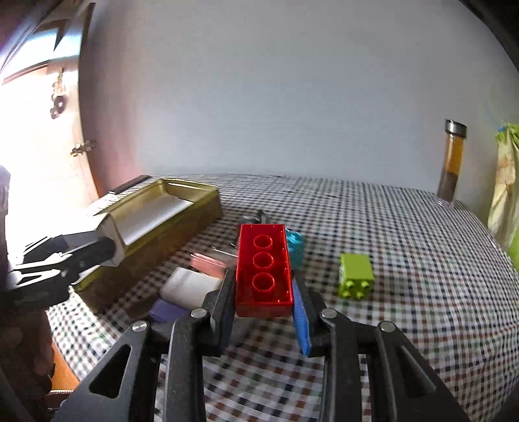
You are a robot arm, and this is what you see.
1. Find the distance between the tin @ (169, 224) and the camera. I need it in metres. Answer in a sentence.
The z-distance from the camera to the tin @ (169, 224) is 0.25 metres.
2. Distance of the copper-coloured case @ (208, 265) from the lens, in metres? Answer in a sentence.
The copper-coloured case @ (208, 265) appears at a camera distance of 0.18 metres.
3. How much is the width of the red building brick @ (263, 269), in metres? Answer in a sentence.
Side to side, the width of the red building brick @ (263, 269) is about 0.03 metres.
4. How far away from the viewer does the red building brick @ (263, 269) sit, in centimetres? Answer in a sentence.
The z-distance from the camera to the red building brick @ (263, 269) is 11 centimetres.
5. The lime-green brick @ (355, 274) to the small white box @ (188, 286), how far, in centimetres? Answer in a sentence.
The estimated distance from the small white box @ (188, 286) to the lime-green brick @ (355, 274) is 15 centimetres.
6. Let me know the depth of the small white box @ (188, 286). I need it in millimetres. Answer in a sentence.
The small white box @ (188, 286) appears at a camera distance of 155 millimetres.
